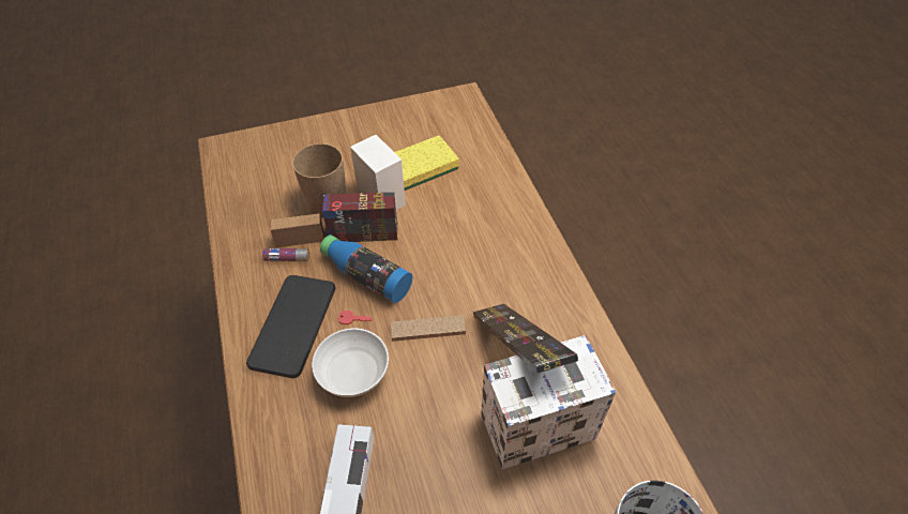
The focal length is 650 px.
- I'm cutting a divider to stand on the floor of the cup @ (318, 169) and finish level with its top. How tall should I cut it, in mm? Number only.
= 88
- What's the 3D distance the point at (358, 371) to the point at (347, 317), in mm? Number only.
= 87
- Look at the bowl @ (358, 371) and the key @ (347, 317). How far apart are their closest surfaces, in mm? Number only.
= 37
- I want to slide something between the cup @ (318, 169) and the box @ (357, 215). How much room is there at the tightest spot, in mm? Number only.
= 12
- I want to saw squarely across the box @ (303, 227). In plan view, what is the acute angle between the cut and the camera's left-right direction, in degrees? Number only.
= 80
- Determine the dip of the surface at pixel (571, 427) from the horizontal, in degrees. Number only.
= 90
